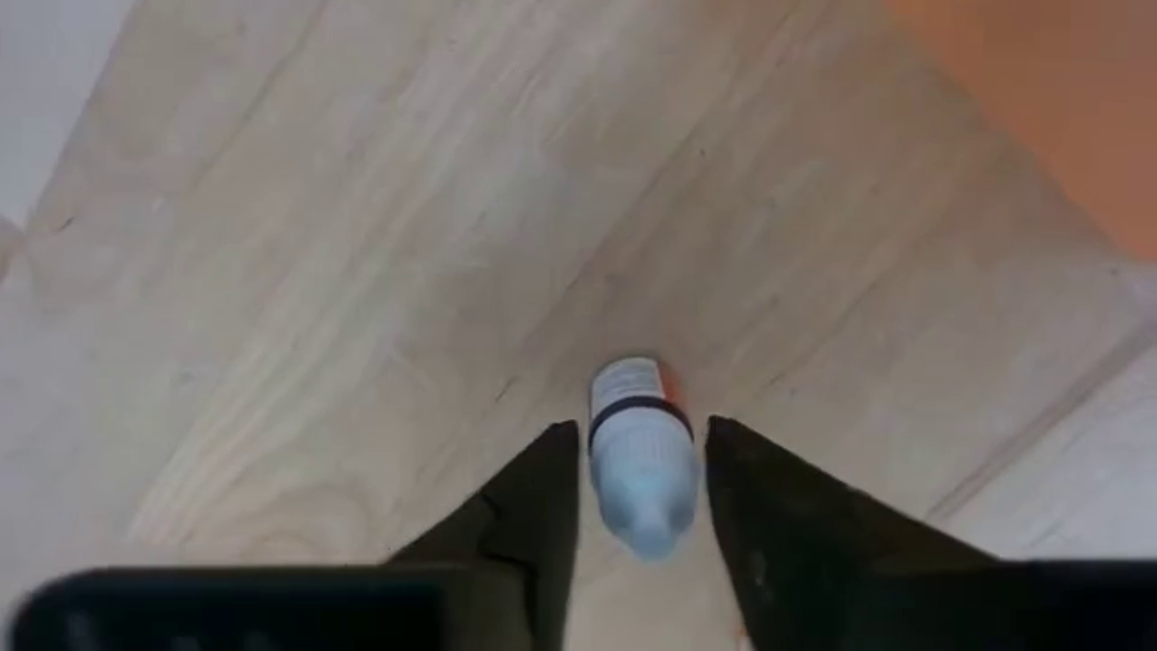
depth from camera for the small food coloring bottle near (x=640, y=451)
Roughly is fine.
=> Roughly 4 inches from the viewpoint.
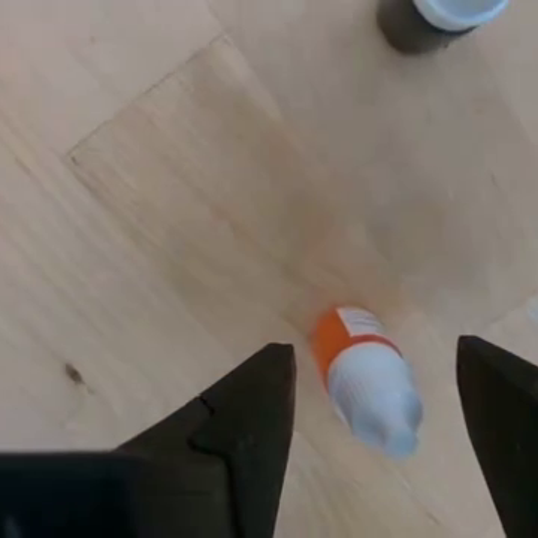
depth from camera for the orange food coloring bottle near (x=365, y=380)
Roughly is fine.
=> Roughly 4 inches from the viewpoint.
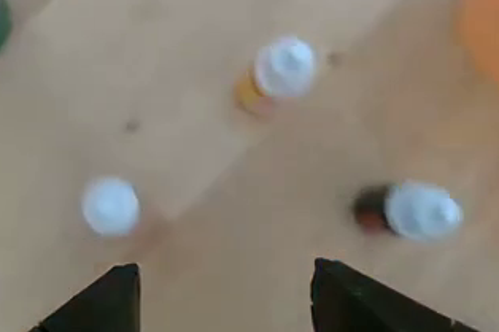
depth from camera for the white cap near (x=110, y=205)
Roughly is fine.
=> Roughly 7 inches from the viewpoint.
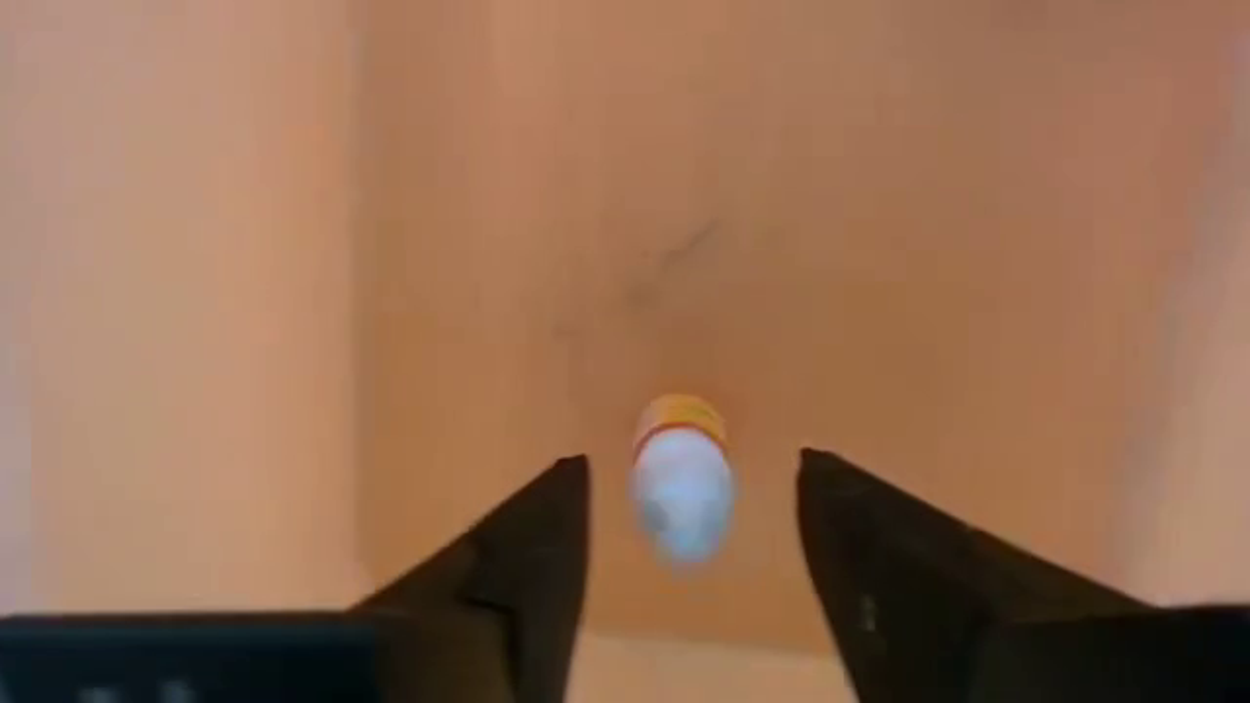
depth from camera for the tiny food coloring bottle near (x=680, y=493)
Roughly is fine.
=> Roughly 4 inches from the viewpoint.
